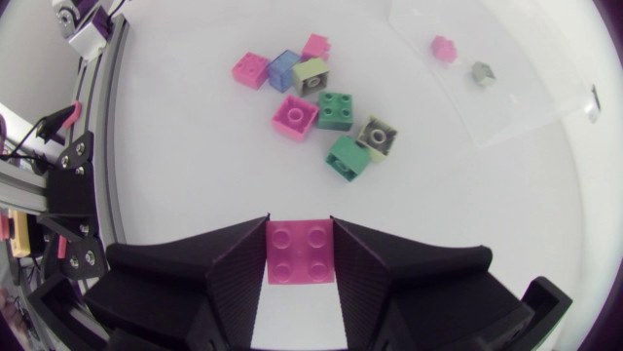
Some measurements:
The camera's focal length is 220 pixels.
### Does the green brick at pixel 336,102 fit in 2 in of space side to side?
Yes

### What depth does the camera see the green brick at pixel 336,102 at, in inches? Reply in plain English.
In this image, the depth of the green brick at pixel 336,102 is roughly 7.8 in.

